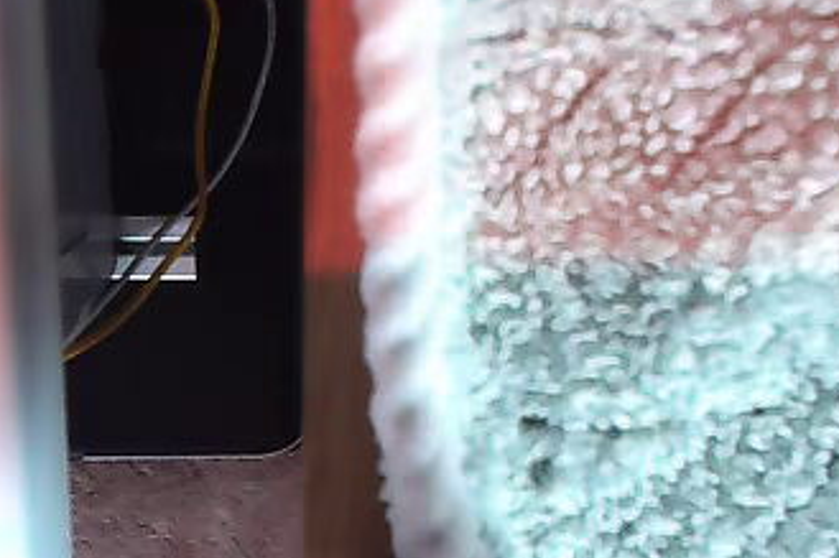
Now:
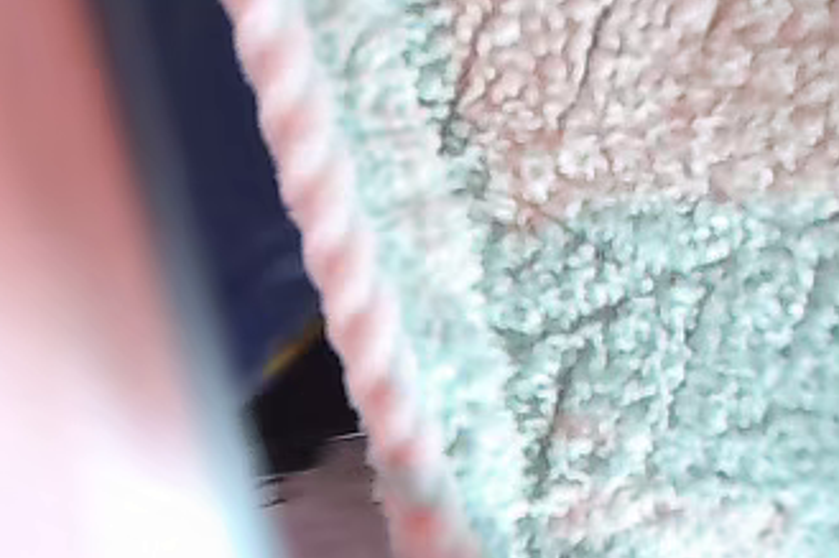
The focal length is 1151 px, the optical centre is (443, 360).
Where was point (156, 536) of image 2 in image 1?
out of view
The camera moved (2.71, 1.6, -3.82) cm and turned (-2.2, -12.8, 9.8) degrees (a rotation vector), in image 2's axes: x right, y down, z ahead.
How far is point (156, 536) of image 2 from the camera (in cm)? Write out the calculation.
In image 1: out of view, so can't triangulate
Estimated depth ≈ 18.5 cm
